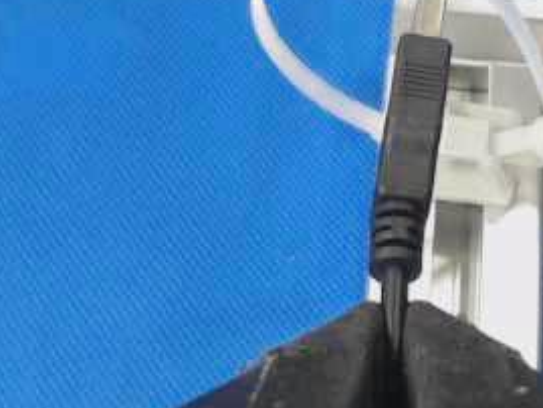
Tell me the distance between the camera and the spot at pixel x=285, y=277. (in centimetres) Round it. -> 24 centimeters
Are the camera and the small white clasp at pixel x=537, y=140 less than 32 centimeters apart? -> Yes
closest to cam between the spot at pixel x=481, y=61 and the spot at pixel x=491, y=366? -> The spot at pixel x=491, y=366
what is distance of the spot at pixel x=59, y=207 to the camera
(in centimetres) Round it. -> 25 centimeters
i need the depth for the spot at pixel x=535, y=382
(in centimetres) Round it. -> 12 centimeters
